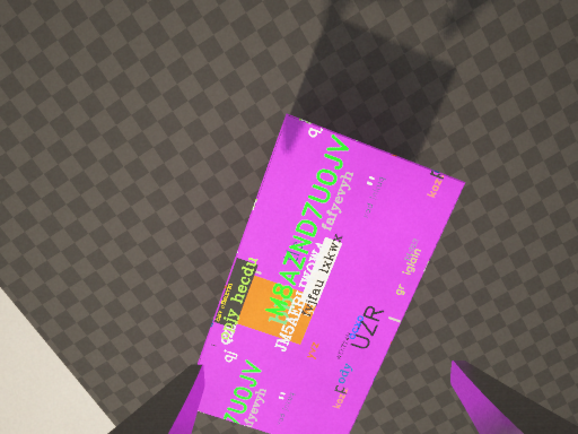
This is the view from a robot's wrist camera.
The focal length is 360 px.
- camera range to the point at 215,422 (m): 0.312
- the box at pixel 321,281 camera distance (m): 0.186
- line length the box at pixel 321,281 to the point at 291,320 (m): 0.026
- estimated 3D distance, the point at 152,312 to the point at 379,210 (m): 0.207
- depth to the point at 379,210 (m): 0.179
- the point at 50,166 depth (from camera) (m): 0.268
